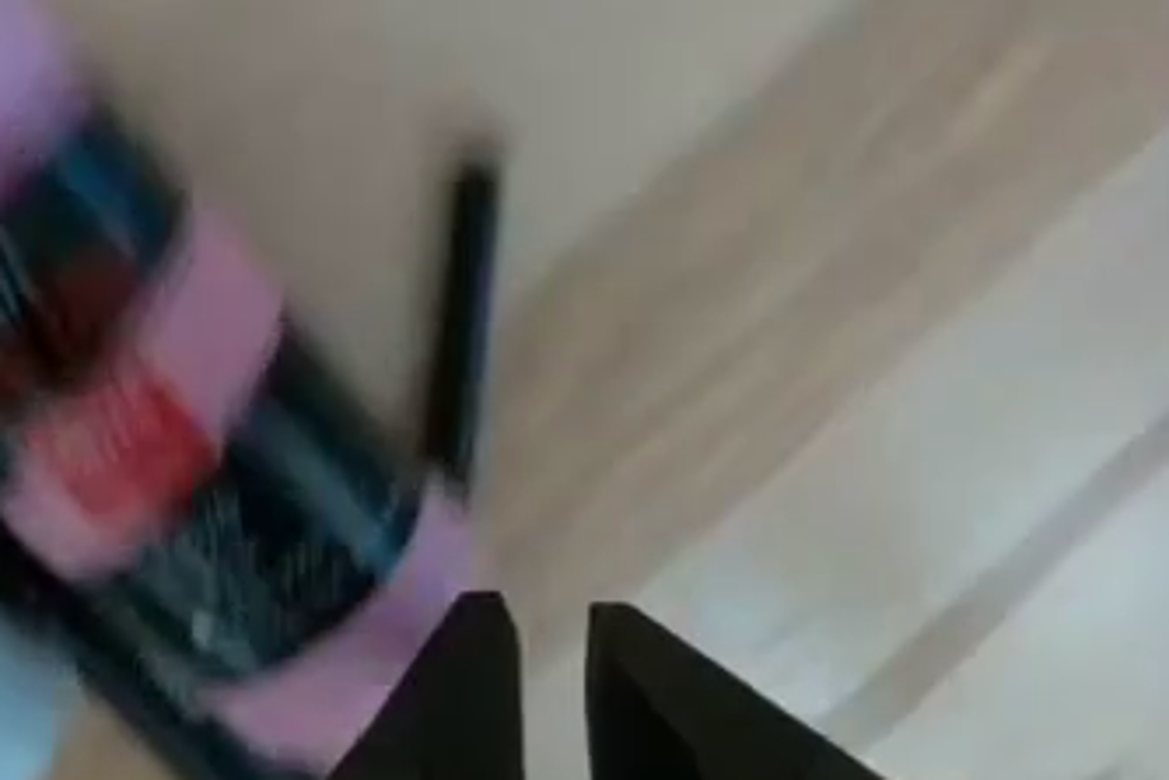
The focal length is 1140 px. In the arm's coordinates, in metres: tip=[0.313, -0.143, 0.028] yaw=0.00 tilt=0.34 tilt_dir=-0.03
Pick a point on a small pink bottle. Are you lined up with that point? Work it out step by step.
Small pink bottle: at (92, 414)
Where the gripper would land: (460, 511)
Gap right in the picture ≈ -0.041 m
Gap up in the picture ≈ 0.028 m
Picture right, in the arm's axes = (cos(yaw), sin(yaw)) = (cos(0.00), sin(0.00)) = (1.000, 0.000)
Picture up, in the arm's axes = (-sin(yaw), cos(yaw)) = (0.000, 1.000)
Move = gap right × picture right + gap up × picture up = -0.041 × (1.000, 0.000) + 0.028 × (0.000, 1.000) = (-0.041, 0.028) m
New position = tip + move = (0.313, -0.143) + (-0.041, 0.028) = (0.272, -0.115) m
Distance to move = √((-0.041)² + 0.028²) = 0.050 m
Lined up (within 0.02 m)? 0.050 ≥ 0.02, so no
